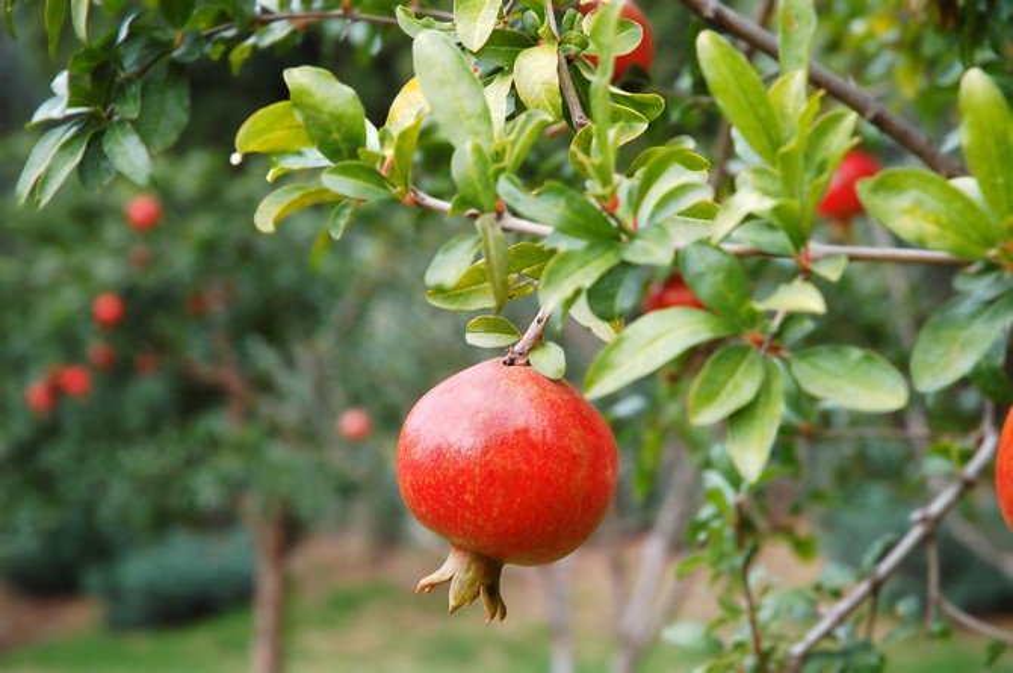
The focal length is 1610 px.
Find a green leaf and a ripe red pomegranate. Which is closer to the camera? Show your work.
Green leaf: pixel (650, 347), depth ~ 52.5 cm
Ripe red pomegranate: pixel (504, 475), depth ~ 58.9 cm
Depths: 52.5 < 58.9
Closer to the camera: green leaf
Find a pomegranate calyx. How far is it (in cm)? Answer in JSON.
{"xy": [469, 581], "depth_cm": 63.6}
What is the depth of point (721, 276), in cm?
53.8
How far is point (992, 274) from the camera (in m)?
0.532
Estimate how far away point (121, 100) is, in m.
0.774
